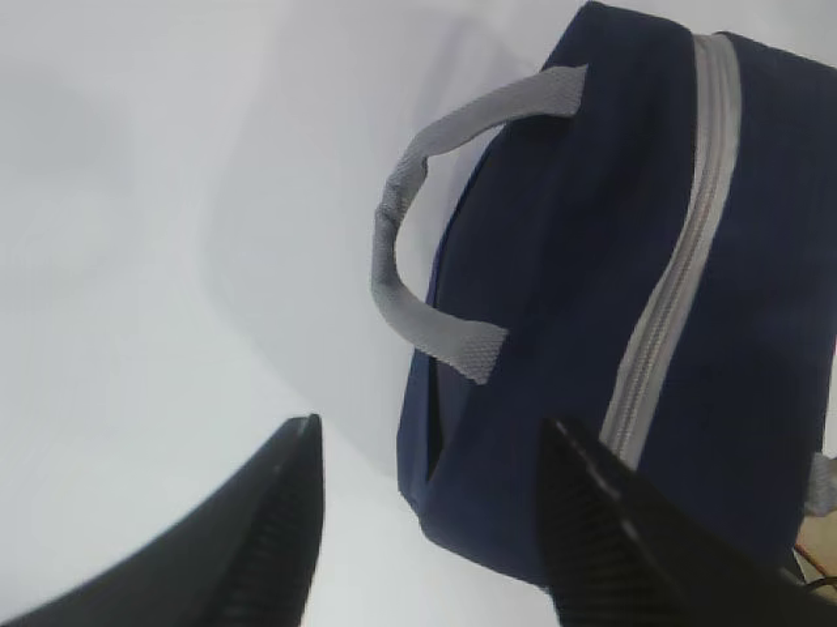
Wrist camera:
Prompt: Measuring how far the grey handle near (466, 345) is from the zipper near (655, 336), with the tape's end hooked on the grey handle near (466, 345), which way does the tape run across the photo: right or left?
Response: right

Prompt: To set a cup down as far from the bag near (634, 286) as possible, which side of the image should it go on, left or right?
Response: left

Prompt: Pushed sideways the long way to the frame's border, which border does the zipper near (655, 336) hit, right or left?
Response: left

